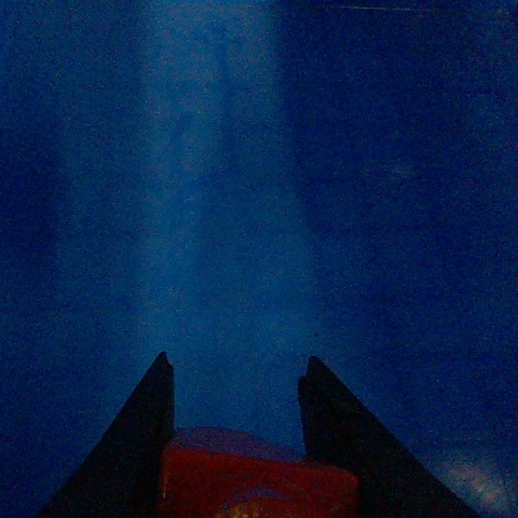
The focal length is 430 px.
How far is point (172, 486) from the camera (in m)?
0.074
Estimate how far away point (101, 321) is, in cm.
20.5
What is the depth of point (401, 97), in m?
0.264
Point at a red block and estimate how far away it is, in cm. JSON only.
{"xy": [254, 487], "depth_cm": 6.5}
